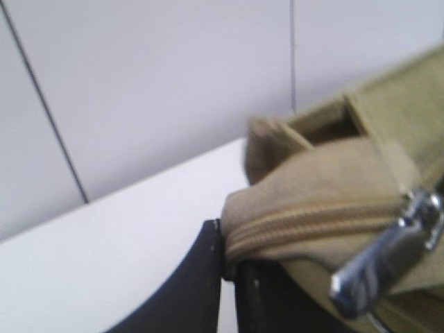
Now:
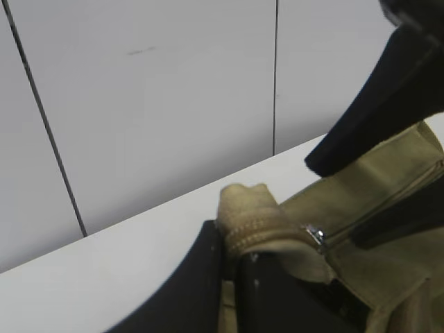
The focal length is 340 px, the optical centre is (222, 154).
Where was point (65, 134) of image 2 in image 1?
[54, 77]
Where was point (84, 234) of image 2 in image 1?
[85, 200]
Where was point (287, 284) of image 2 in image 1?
on the gripper
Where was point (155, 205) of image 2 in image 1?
[163, 170]
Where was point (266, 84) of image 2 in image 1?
[284, 29]
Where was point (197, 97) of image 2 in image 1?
[207, 41]
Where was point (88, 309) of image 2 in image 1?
[88, 279]
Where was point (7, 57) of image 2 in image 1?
out of view
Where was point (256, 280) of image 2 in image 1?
on the gripper
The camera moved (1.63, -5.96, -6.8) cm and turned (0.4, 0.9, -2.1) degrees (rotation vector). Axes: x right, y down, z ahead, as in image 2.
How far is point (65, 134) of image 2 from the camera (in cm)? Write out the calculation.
In image 1: (54, 77)
Lens distortion: small
With the camera's turn undone = (54, 77) rotated by (-0.4, -0.9, 2.1) degrees = (51, 73)
Disparity in y = 73 - 134 = -61 px
Pixels from centre = 73 - 154 = -81 px
Depth = (focal length * move down - pixels from centre * move ahead) / disparity = (340 * (-5.96) - (-81) * (-6.8)) / (-61) = (-2026.4 - 550.8) / (-61) = -2577.2 / (-61) = 42.2 cm
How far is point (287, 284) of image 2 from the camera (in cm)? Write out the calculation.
In image 1: it moves with the camera, so can't triangulate
Depth by eye: about 7.9 cm
